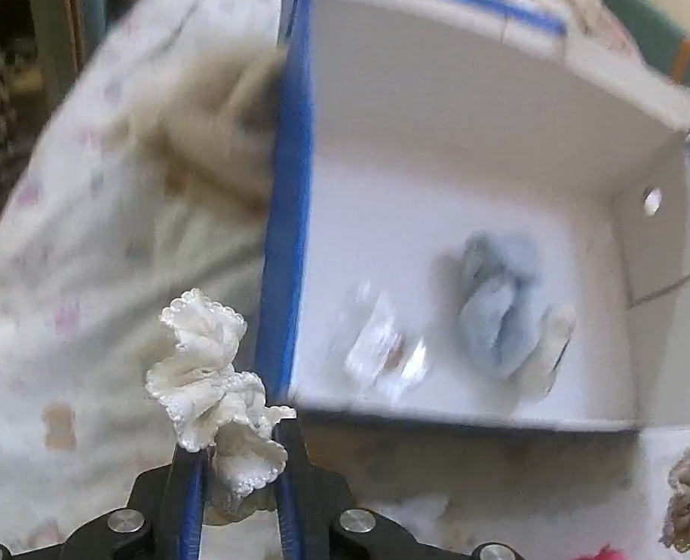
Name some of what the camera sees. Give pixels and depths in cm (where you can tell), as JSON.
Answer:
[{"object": "clear plastic packet", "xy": [384, 351]}, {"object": "beige fleece", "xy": [222, 129], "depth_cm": 31.0}, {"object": "blue-edged white box", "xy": [283, 219]}, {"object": "light blue plush", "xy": [498, 298], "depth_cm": 28.3}, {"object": "white frilly scrunchie", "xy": [207, 381], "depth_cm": 10.1}, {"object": "white printed bedspread", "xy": [94, 264], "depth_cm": 27.0}]

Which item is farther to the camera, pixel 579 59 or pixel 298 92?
pixel 579 59

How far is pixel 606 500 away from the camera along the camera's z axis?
28.0 cm

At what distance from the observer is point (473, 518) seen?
0.817ft

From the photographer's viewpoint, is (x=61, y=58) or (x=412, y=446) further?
(x=61, y=58)

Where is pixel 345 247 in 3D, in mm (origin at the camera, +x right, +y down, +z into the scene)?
(0, -21, 310)

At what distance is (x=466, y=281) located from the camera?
1.024 feet

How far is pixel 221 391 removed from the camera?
100 millimetres

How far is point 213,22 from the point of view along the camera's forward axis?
1.592ft

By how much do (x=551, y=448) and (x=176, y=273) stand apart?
0.287 m

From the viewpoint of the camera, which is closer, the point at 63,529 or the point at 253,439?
the point at 253,439

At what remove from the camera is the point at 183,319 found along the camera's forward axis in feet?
0.357

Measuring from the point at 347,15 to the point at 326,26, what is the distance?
1.6cm

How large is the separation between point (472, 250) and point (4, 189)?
70.1cm

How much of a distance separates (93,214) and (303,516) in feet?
0.893

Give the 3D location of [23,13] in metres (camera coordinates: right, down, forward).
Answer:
(-0.412, -0.387, 0.450)

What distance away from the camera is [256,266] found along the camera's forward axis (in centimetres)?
30.5

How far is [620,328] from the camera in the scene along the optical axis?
1.177ft
